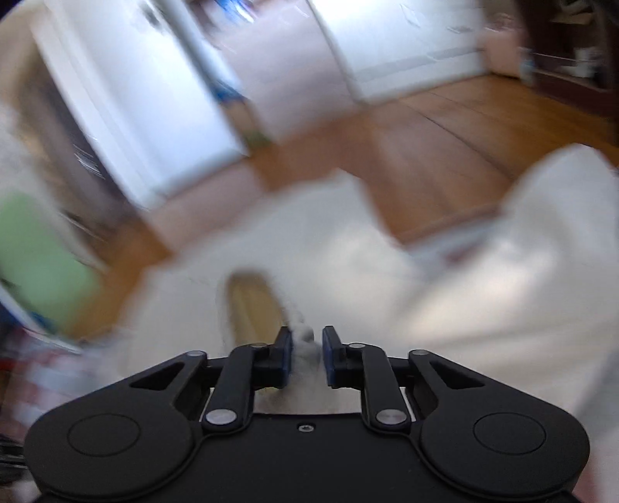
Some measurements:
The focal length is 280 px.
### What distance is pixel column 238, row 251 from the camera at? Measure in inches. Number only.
23.6

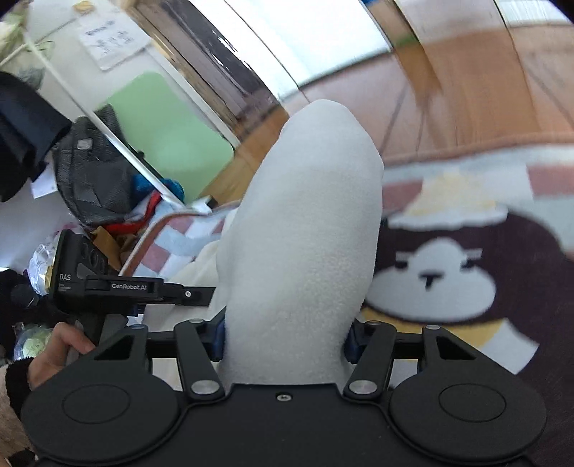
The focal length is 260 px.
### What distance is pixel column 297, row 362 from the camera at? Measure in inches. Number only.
3.7

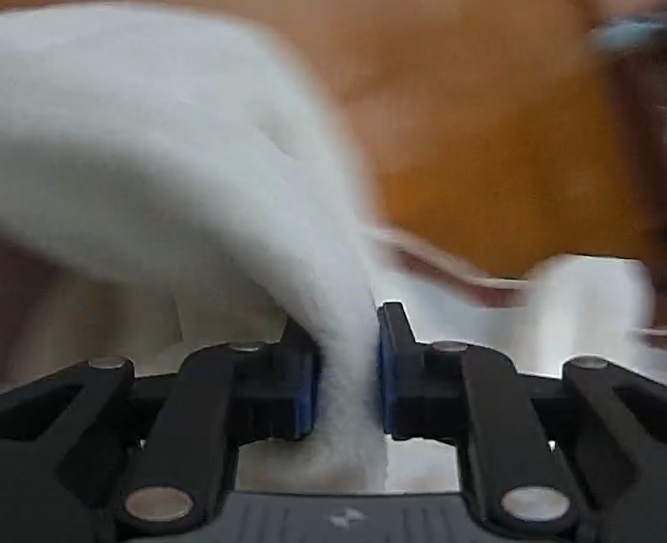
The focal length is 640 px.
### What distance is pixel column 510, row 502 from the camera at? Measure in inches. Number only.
2.6

